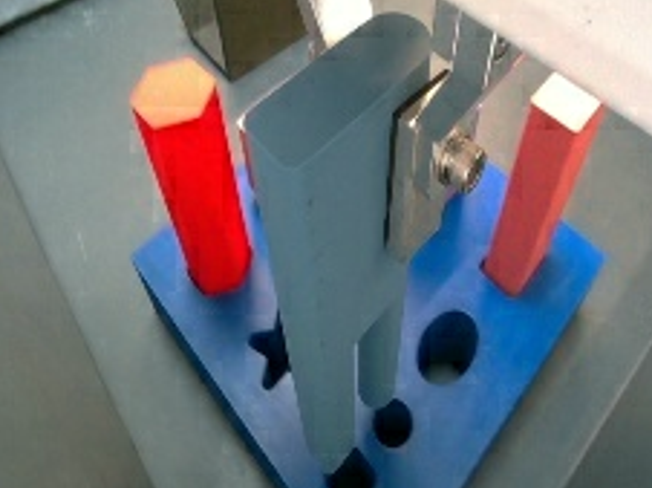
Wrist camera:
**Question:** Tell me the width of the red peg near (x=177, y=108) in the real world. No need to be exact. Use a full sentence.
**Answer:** The red peg near (x=177, y=108) has a width of 0.04 meters.

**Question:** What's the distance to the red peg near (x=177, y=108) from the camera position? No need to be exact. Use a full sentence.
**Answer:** The depth of the red peg near (x=177, y=108) is 0.21 meters.

